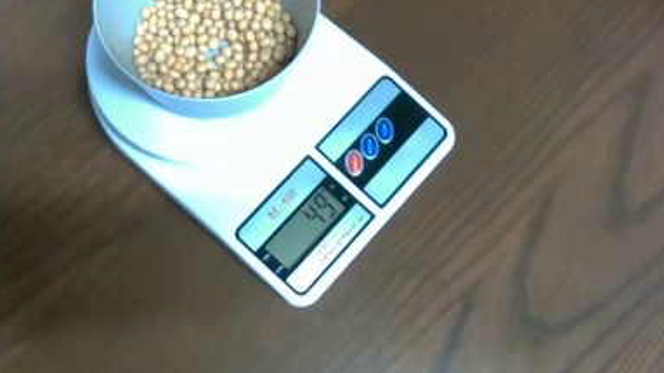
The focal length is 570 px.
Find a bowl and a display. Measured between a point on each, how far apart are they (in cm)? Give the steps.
Bowl: pixel (127, 0), depth ~ 32.3 cm
Display: pixel (319, 210), depth ~ 34.0 cm
Offset across the image ~ 16.4 cm
Depth offset = 34.0 - 32.3 = 1.7 cm
Distance = sqrt(offset across the image**2 + depth offset**2) = sqrt(16.4**2 + 1.7**2) = 16.5 cm
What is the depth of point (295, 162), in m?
0.34
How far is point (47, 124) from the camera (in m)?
0.37
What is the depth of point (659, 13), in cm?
39.2
